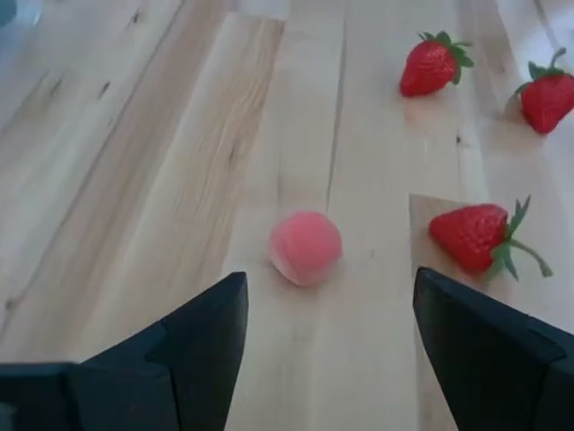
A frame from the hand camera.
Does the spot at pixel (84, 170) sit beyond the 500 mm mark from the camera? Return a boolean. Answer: False
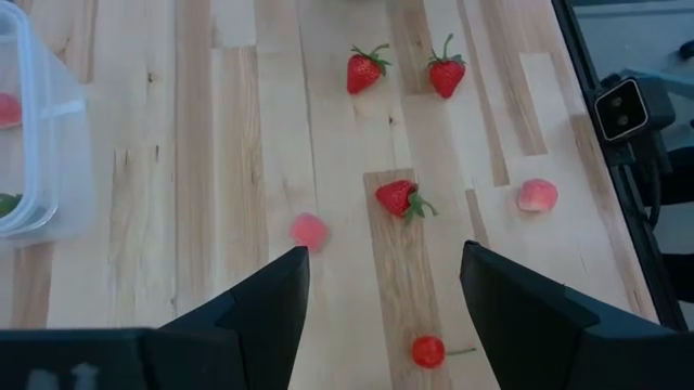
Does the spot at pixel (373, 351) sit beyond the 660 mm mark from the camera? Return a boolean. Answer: False
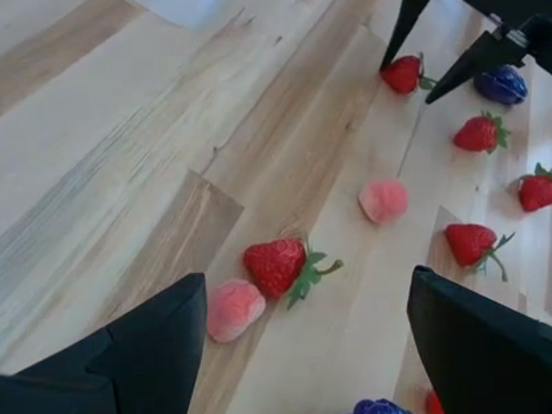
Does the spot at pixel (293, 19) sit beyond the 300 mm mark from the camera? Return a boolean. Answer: True
